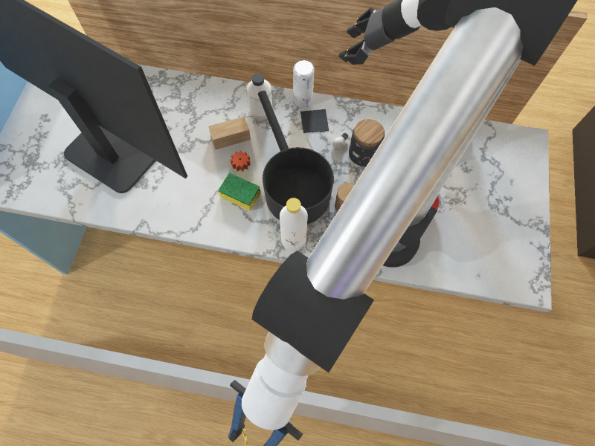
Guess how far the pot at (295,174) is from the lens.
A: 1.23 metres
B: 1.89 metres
A

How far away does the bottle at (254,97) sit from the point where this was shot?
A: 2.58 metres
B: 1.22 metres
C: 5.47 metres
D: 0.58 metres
B

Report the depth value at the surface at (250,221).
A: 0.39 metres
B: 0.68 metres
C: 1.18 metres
C

